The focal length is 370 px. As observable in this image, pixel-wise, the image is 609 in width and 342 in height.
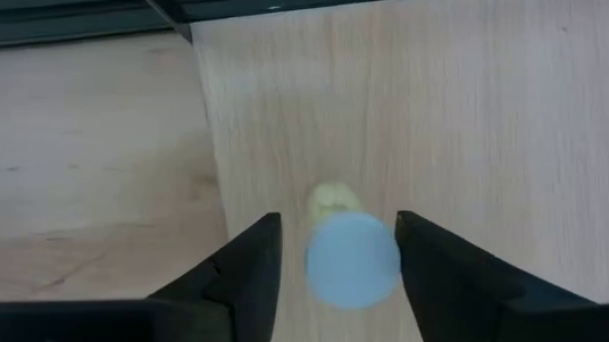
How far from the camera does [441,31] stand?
151 mm

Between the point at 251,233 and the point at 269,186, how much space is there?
6.7 cm

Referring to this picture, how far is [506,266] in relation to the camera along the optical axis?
7.1 cm

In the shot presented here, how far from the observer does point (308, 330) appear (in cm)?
16.9

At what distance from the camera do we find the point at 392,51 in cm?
15.1

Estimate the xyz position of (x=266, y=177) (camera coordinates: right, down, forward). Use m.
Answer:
(-0.016, 0.003, 0.155)

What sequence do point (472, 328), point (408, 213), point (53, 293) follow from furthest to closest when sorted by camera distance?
point (53, 293) > point (408, 213) > point (472, 328)

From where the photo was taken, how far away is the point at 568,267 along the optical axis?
0.574 feet

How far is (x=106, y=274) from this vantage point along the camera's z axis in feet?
0.665

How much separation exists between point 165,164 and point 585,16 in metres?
0.209

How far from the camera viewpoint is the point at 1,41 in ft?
0.542

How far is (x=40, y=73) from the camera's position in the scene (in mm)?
182

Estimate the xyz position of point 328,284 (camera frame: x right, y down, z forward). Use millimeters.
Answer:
(7, 31, 101)

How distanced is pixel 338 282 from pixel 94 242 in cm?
15.8

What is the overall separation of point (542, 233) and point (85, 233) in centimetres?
23.1

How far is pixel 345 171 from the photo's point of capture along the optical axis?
0.157m

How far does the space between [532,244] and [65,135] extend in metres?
0.237

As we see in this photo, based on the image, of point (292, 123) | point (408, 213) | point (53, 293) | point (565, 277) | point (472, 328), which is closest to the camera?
point (472, 328)

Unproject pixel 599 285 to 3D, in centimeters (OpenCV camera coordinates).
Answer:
(14.3, 5.6, 17.8)

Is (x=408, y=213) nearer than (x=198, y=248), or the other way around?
(x=408, y=213)

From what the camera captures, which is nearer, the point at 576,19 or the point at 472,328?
the point at 472,328

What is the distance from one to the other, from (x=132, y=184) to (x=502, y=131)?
18.4cm

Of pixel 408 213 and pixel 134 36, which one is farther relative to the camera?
pixel 134 36
